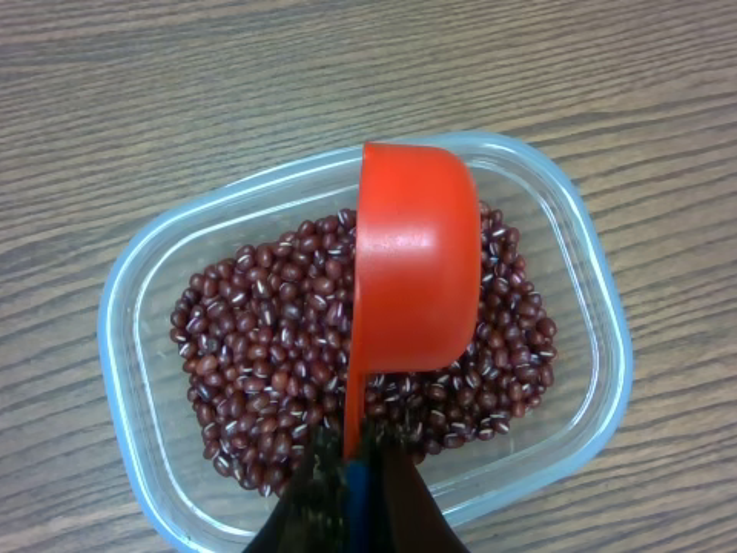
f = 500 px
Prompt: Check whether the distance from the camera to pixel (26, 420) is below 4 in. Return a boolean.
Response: false

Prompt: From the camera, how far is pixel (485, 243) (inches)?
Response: I'd estimate 7.4 in.

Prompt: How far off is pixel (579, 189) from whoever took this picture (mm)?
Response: Close to 238 mm.

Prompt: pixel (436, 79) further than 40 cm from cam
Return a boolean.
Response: false

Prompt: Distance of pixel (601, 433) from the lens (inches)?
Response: I'd say 5.9 in.

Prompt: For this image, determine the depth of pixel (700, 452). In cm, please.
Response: Around 22.6 cm.

